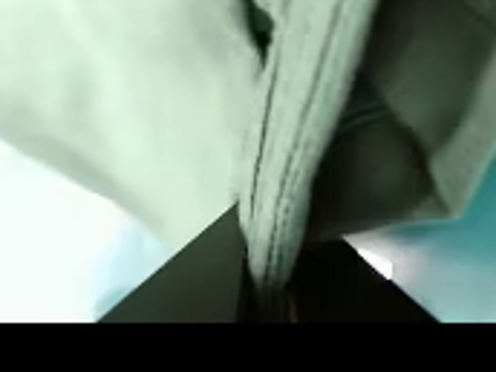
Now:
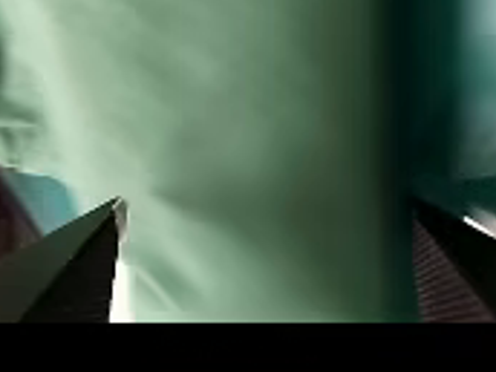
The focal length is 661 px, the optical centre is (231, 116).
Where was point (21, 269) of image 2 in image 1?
on the gripper
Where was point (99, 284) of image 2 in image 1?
on the gripper
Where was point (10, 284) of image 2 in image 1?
on the gripper
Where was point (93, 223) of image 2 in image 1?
on the gripper
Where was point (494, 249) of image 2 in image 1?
on the gripper
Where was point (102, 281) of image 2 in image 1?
on the gripper
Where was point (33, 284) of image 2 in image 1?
on the gripper
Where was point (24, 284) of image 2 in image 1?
on the gripper
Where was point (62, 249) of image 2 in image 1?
on the gripper
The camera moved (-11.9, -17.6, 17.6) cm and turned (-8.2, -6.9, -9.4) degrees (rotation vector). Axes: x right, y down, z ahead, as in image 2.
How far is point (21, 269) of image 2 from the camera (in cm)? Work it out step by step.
Match in image 1: it moves with the camera, so can't triangulate
Depth ≈ 12.1 cm
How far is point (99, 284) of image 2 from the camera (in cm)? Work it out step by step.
Match in image 1: it moves with the camera, so can't triangulate
Depth ≈ 15.2 cm
